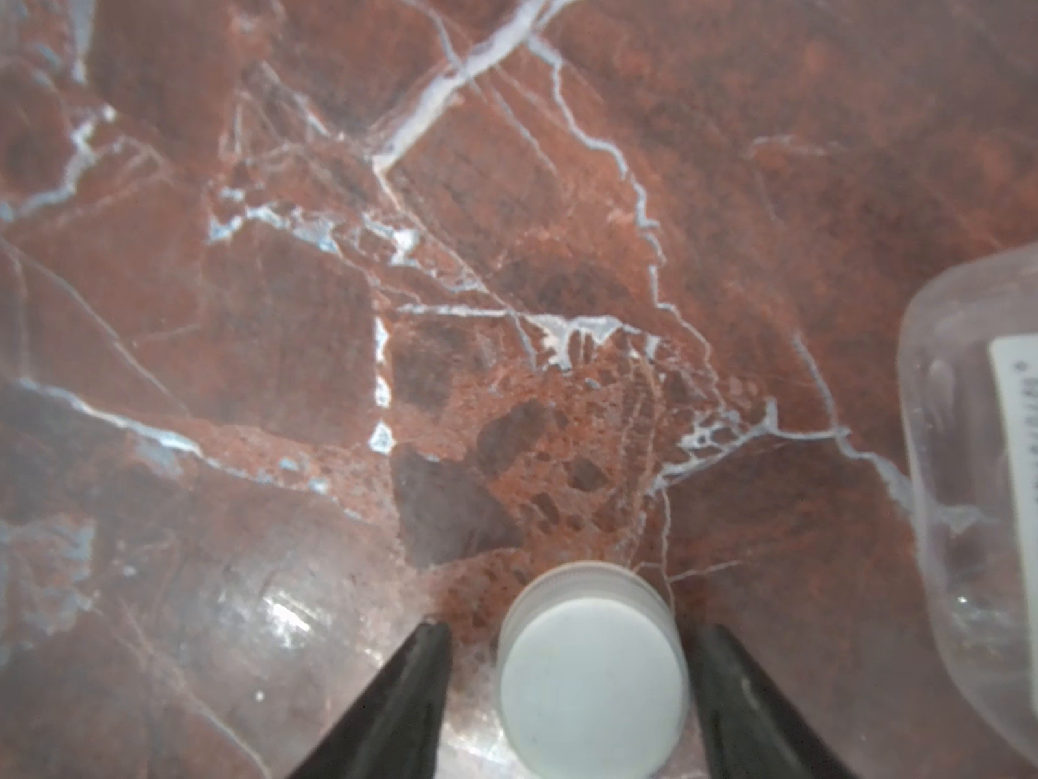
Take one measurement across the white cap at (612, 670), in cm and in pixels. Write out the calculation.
Real span ≈ 3.8 cm
Opposite edges: (497, 670), (686, 670)
Span in the image = 686 − 497 = 189 px
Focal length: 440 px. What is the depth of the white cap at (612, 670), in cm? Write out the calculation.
Distance from the camera = focal length × real span / span in the image = 440 × 3.8 / 189 = 8.8 cm
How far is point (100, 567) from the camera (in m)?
0.098
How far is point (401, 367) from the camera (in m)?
0.096
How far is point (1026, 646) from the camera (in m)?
0.077
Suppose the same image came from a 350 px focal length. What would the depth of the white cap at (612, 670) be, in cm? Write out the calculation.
Distance from the camera = focal length × real span / span in the image = 350 × 3.8 / 189 = 7.0 cm
